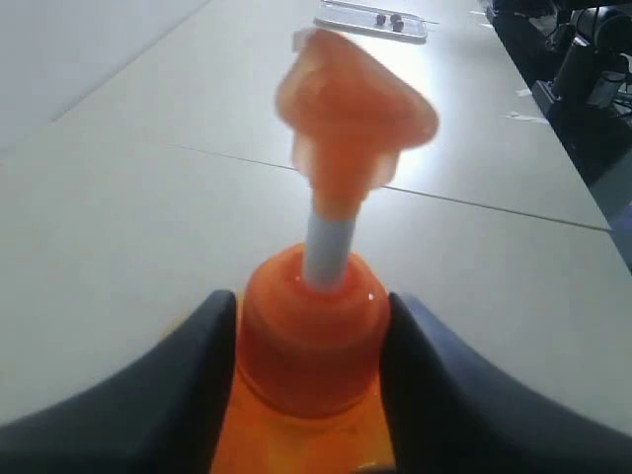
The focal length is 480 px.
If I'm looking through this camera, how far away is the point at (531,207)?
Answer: The distance between the camera and the point at (531,207) comes out to 60 cm.
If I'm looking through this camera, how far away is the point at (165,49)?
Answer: The distance between the camera and the point at (165,49) comes out to 85 cm.
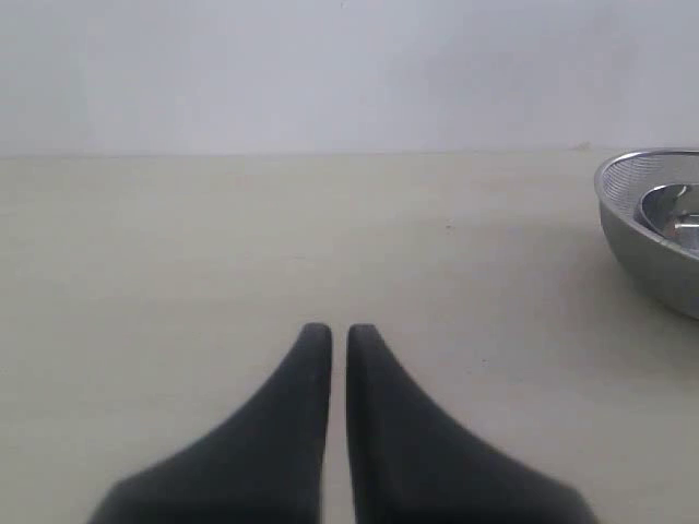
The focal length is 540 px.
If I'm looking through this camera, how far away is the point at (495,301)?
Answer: The distance between the camera and the point at (495,301) comes out to 43 cm.
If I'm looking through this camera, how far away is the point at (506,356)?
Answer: The distance between the camera and the point at (506,356) comes out to 38 cm.
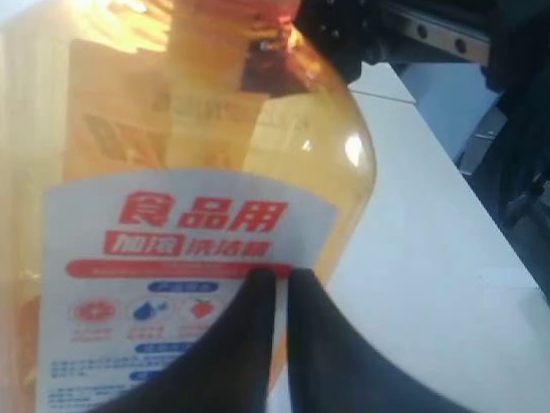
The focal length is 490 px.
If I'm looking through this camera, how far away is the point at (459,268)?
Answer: The distance between the camera and the point at (459,268) comes out to 41 cm.
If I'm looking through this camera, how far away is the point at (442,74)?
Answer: The distance between the camera and the point at (442,74) comes out to 113 cm.
